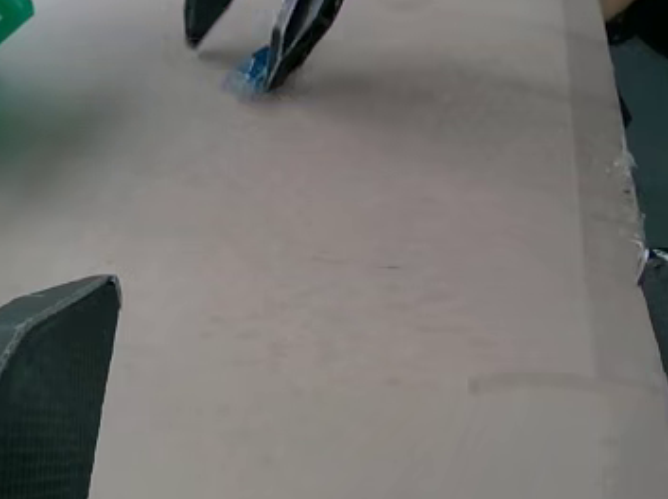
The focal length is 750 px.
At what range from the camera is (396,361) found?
212 mm

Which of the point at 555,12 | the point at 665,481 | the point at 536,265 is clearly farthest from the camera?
the point at 555,12

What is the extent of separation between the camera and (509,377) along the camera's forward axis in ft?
0.692

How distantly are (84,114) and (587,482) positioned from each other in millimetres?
231

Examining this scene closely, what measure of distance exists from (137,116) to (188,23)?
2.46 inches

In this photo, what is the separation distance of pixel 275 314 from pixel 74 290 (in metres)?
0.134

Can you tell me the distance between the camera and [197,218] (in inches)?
10.05

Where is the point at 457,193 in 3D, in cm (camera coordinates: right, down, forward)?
(4.5, -2.1, 27.7)

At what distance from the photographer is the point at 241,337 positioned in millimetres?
214

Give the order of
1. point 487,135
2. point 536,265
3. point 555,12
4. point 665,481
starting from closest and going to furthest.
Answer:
point 665,481 → point 536,265 → point 487,135 → point 555,12

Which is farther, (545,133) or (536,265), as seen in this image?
(545,133)

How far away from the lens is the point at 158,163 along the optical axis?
27.8 cm

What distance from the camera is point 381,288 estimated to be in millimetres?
235

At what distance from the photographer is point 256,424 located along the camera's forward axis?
191 mm

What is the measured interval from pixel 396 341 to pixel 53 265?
4.28 inches

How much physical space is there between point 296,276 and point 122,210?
6.7 centimetres

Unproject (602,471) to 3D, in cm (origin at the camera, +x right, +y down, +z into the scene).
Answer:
(6.8, 5.6, 18.9)

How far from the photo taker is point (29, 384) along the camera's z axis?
0.072 metres

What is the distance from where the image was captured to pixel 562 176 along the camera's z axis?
29.0cm

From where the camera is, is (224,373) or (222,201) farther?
(222,201)

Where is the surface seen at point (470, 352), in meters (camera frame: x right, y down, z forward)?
(0.039, 0.030, 0.217)

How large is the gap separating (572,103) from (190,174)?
0.572 ft
